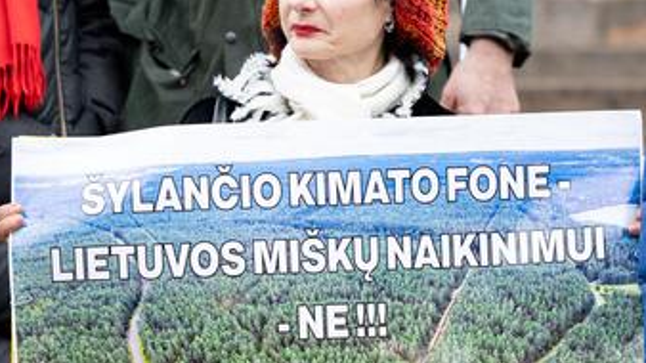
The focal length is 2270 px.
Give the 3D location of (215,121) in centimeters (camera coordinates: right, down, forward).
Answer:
(-20, -11, 416)

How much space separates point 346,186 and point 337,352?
275mm

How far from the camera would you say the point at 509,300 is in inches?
147

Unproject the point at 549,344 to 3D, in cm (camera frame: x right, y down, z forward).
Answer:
(37, 27, 373)

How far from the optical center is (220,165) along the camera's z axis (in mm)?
3784

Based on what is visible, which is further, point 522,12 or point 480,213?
point 522,12

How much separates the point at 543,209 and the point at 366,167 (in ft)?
0.99

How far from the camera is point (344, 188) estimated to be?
3762 millimetres

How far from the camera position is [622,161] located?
12.4ft

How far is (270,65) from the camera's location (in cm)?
417

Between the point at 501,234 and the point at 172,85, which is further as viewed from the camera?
the point at 172,85

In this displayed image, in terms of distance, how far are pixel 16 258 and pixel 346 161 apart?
1.87 feet

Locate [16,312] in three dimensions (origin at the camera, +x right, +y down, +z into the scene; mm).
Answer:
(-505, 216, 3761)

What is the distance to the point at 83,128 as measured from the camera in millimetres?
4719

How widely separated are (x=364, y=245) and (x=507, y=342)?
0.28 m

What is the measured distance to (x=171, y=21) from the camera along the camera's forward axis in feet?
15.8

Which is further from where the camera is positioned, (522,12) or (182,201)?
(522,12)

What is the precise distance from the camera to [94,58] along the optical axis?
190 inches

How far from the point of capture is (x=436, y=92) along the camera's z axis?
15.5ft

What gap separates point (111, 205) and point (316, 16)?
534mm

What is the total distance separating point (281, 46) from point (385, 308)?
69cm
